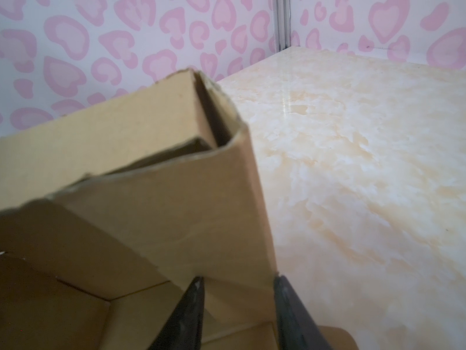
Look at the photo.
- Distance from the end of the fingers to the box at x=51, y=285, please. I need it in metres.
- Estimated at 0.139 metres.
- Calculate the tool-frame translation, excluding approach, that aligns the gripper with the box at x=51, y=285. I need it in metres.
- Shift 0.131 metres left and 0.037 metres down.
